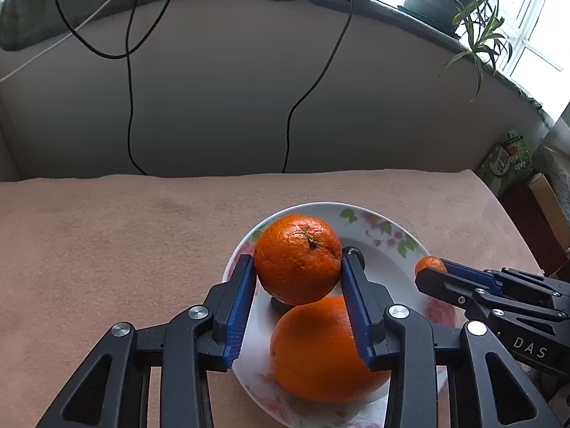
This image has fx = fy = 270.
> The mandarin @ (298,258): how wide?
~0.037 m.
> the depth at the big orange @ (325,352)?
~0.108 m.
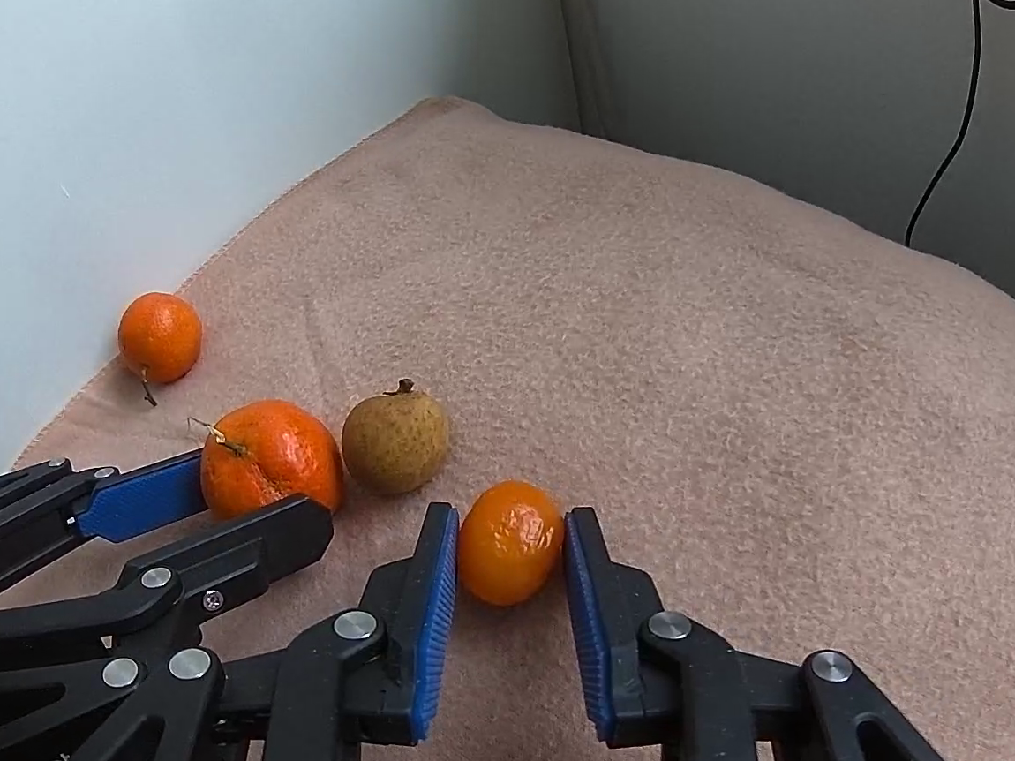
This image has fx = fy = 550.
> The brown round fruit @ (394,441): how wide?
~0.030 m.
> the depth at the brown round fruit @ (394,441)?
~0.132 m.
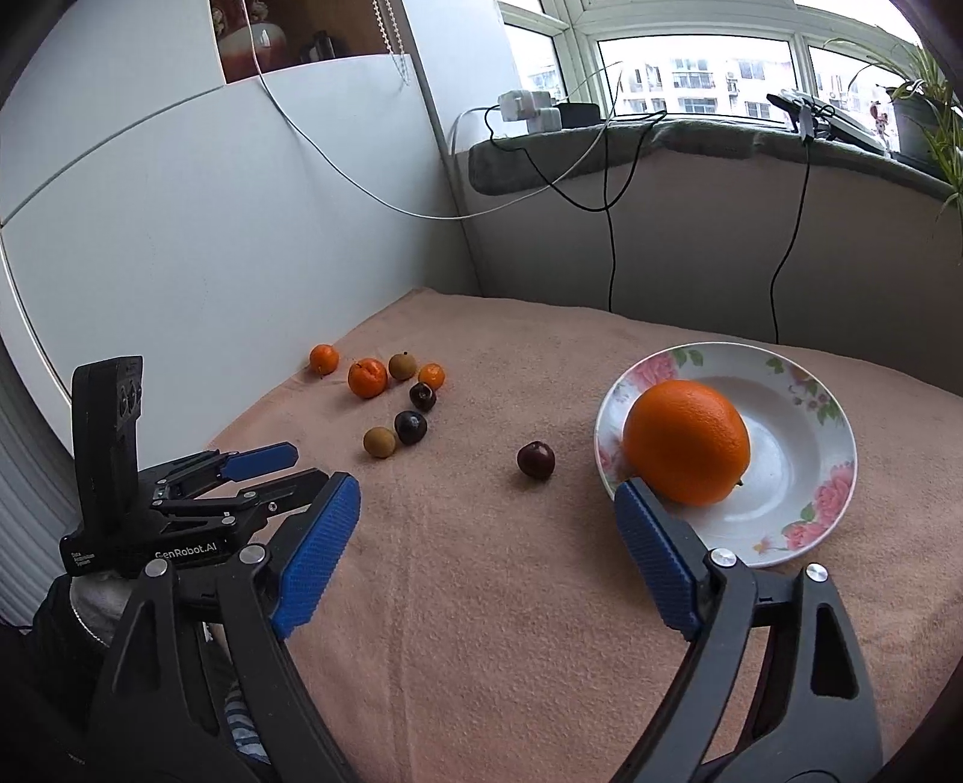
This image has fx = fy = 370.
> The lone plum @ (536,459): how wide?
~0.026 m.
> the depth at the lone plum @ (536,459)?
~0.234 m.
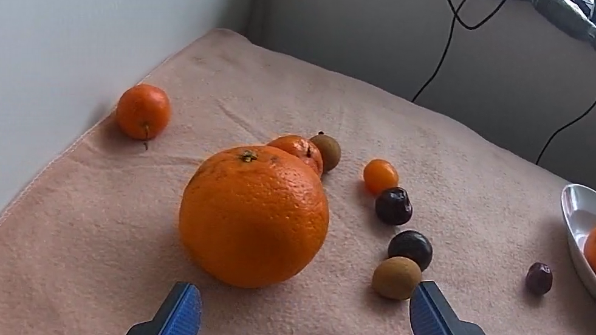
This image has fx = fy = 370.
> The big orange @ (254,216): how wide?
~0.070 m.
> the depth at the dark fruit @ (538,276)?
~0.232 m.
